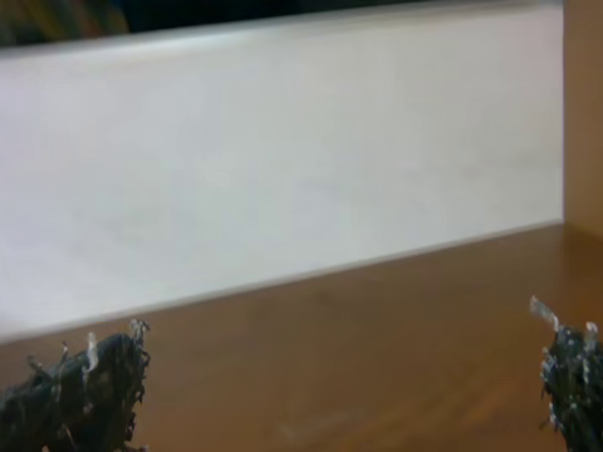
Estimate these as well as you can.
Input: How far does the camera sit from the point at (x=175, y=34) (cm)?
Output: approximately 54.6 centimeters
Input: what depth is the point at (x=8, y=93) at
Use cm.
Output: approximately 53.5 centimeters
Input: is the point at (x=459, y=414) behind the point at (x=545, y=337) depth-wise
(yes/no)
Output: no
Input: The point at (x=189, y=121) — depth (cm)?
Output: approximately 56.9 centimeters
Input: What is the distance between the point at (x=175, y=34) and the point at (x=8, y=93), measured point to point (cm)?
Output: approximately 21.8 centimeters
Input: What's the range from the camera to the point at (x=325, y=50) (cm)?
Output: approximately 56.4 centimeters
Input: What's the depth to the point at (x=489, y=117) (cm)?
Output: approximately 61.8 centimeters
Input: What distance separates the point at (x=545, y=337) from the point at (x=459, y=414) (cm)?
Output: approximately 15.1 centimeters
